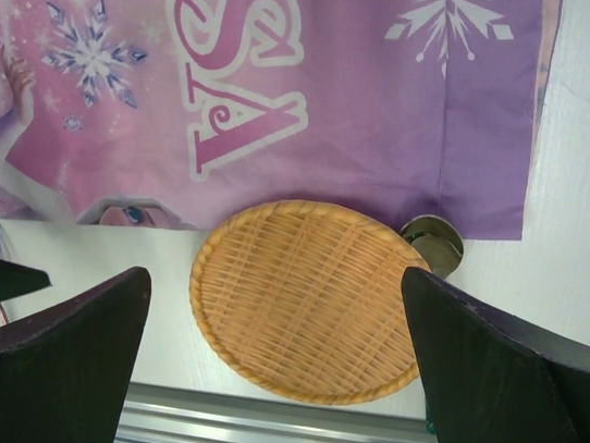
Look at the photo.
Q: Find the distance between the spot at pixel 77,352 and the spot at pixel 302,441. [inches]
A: 14.3 in.
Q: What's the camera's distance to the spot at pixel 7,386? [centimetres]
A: 7.1 cm.
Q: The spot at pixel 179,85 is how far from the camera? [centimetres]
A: 25.6 cm.
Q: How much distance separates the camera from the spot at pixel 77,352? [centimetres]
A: 9.5 cm.
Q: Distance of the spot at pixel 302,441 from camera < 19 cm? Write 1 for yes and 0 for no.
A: 0
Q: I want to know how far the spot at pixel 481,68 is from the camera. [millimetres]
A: 219 mm.
